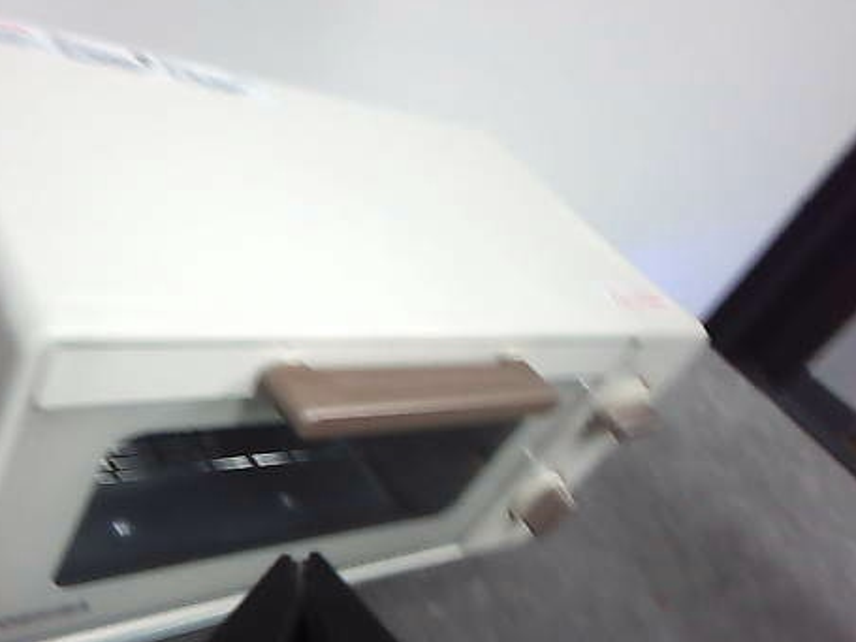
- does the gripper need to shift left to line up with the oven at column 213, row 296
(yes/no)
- yes
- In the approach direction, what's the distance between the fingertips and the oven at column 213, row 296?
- 0.16 metres
